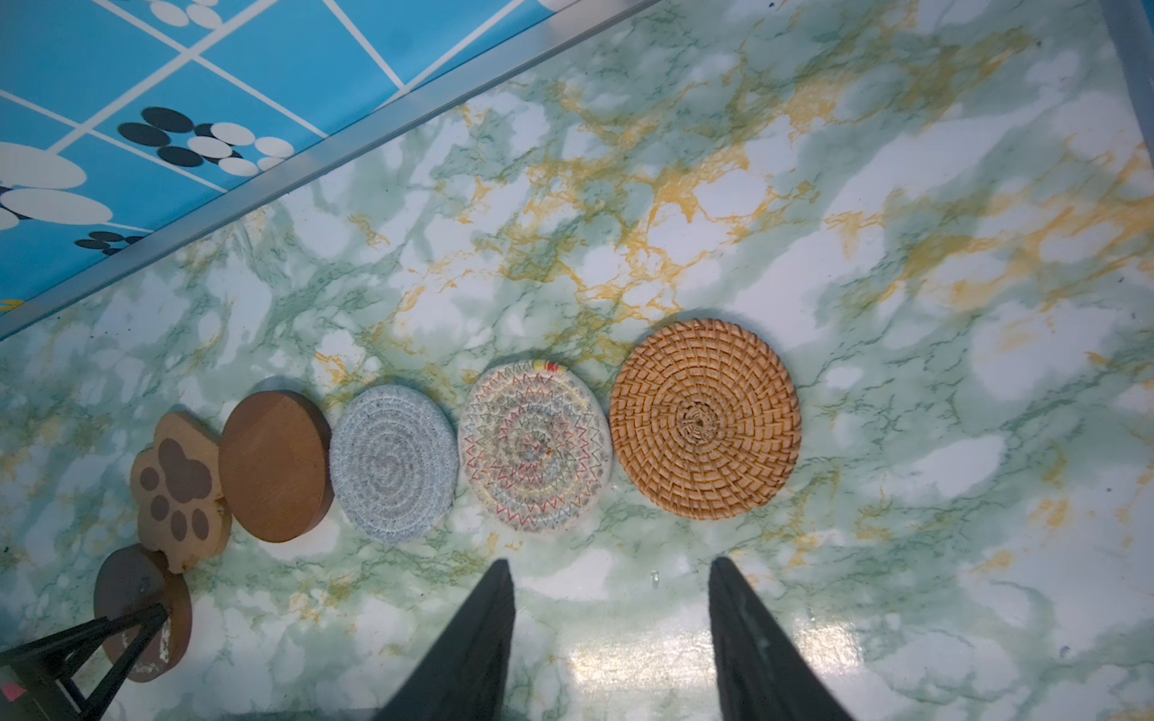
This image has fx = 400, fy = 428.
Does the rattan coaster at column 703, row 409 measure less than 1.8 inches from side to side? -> No
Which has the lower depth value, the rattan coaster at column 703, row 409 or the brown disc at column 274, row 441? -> The rattan coaster, it seems.
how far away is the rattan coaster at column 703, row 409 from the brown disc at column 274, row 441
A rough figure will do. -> About 12 inches, straight-line.
